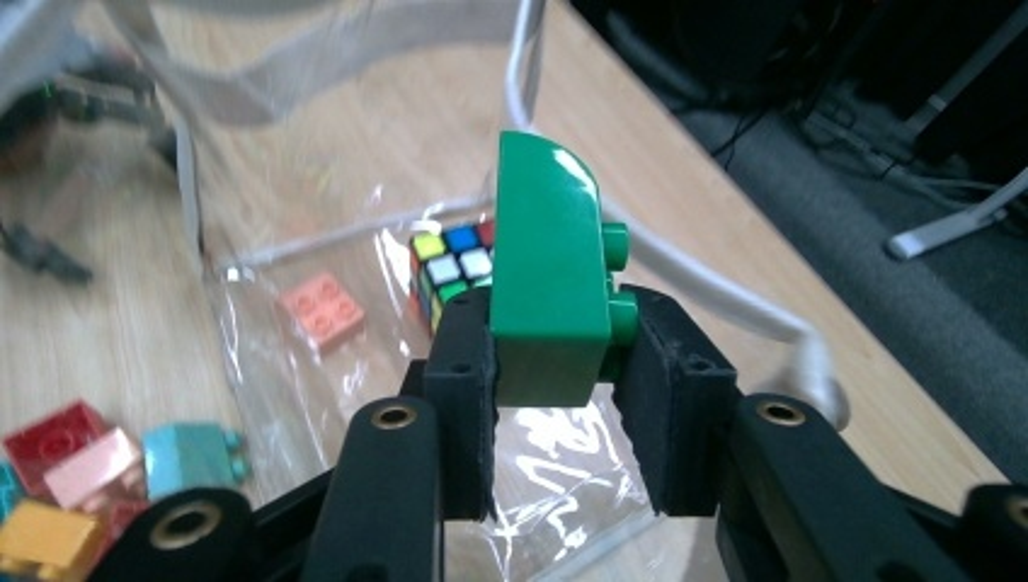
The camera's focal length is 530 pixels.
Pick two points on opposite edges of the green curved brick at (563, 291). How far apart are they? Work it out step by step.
True span ≈ 5.2 cm
Edge pixels: (563, 149), (563, 406)
Apparent span = 406 - 149 = 257 px
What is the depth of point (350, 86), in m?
0.436
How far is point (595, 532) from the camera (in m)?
0.279
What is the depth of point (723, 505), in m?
0.074
